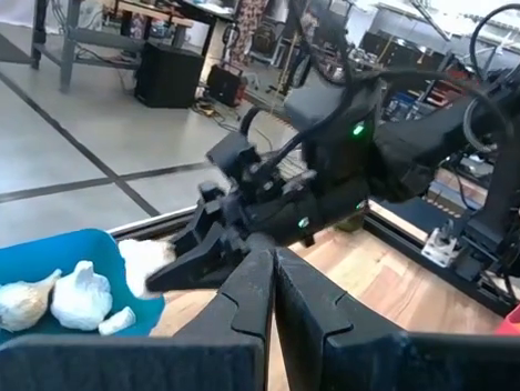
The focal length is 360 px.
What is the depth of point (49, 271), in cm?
34.8
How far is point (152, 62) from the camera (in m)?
3.56
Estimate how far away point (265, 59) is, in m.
5.33
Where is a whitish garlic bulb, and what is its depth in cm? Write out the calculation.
Position in the image: (146, 254)
Endpoints: (146, 241), (146, 298)
Size in the image = 298 − 241 = 57 px
Actual size ≈ 4.9 cm
Distance from the camera = focal length × actual size ÷ size in the image = 360 × 4.9 ÷ 57 = 30.9 cm
